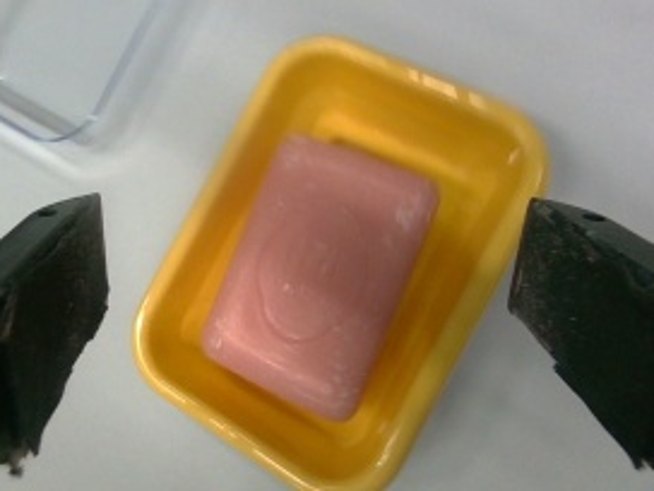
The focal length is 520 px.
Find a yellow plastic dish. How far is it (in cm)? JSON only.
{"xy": [340, 95], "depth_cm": 18.5}
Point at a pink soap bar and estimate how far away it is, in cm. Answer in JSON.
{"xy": [345, 208], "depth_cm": 15.4}
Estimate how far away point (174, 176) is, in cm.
21.6
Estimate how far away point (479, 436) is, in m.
0.174
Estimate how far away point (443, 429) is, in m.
0.177
